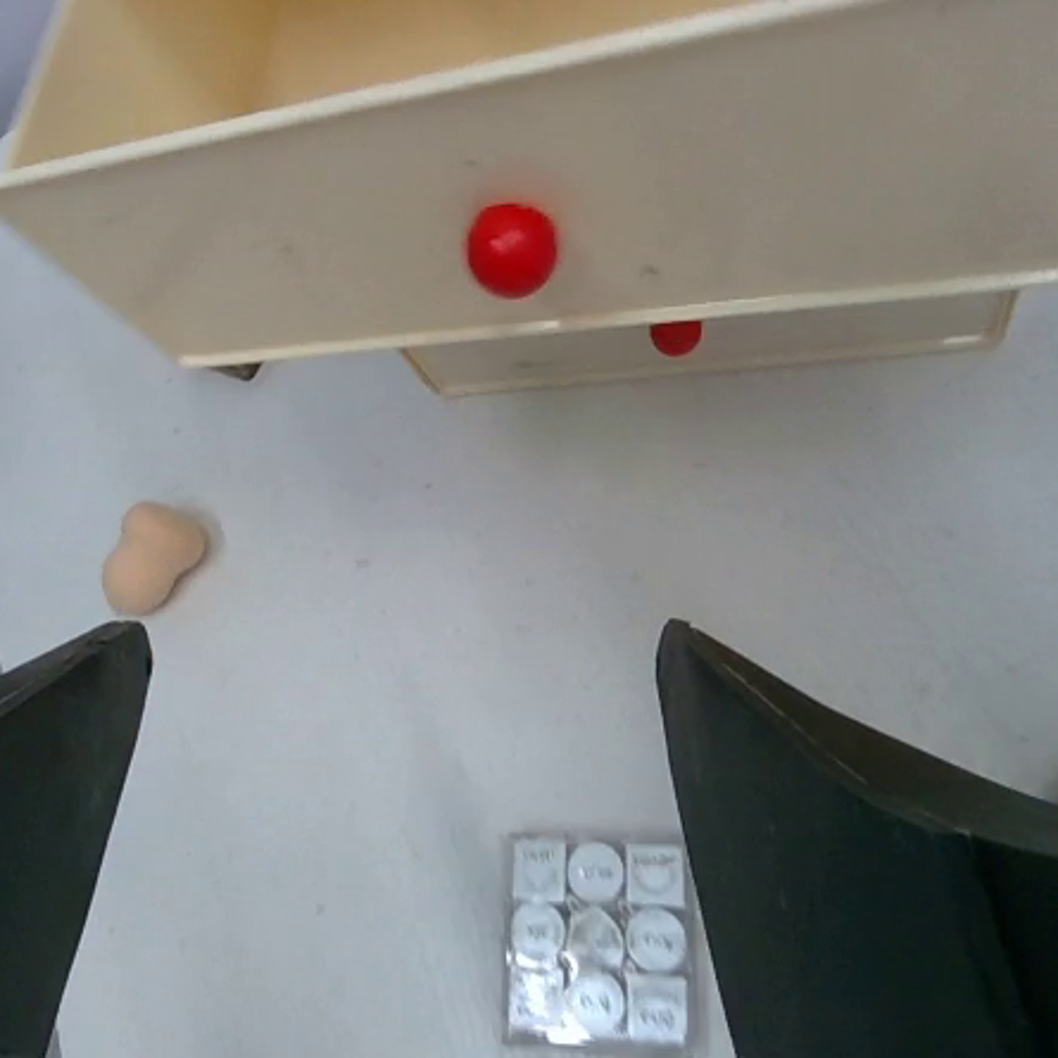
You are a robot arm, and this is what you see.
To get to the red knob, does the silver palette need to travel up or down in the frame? up
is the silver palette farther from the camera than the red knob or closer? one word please farther
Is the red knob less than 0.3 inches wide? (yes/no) no
